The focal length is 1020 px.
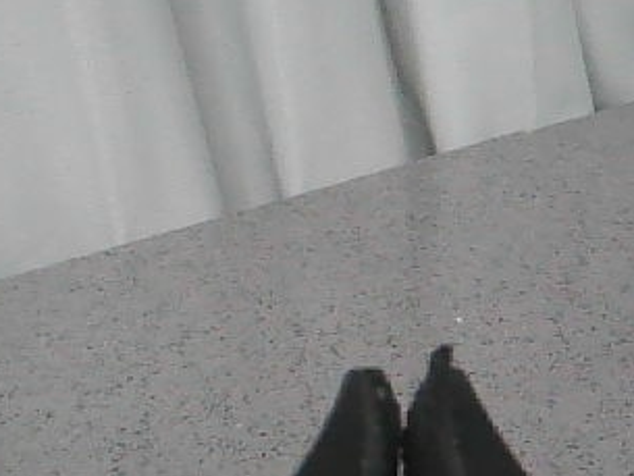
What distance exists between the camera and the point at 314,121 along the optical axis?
655 millimetres

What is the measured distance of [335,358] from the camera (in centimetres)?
49.6

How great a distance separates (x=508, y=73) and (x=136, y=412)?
354 mm

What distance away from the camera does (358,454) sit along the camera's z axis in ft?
0.304

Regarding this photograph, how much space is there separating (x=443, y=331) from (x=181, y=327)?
0.136 meters

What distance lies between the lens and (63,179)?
624mm

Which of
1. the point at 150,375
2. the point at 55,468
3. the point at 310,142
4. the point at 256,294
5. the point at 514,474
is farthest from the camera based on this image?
the point at 310,142

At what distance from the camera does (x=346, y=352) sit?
0.498 m

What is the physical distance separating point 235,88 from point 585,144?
23.5 centimetres

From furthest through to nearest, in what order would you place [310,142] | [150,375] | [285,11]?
[310,142] > [285,11] > [150,375]

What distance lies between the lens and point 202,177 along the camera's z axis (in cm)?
64.7

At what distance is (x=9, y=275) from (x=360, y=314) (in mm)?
242

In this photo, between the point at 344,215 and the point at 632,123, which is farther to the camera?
the point at 632,123

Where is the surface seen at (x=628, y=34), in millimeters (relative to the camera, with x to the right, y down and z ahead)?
(238, -155, 760)

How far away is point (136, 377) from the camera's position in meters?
0.506

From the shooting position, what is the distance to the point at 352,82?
658 mm

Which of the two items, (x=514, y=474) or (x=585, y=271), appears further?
(x=585, y=271)

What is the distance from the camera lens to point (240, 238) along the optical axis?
2.041ft

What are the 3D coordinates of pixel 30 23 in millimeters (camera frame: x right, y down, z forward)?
(-159, -120, 580)

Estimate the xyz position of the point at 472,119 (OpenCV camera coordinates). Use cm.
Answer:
(10.8, -8.2, 70.2)

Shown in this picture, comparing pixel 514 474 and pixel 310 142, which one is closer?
pixel 514 474

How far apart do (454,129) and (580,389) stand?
293 millimetres

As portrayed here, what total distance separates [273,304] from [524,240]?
0.145m
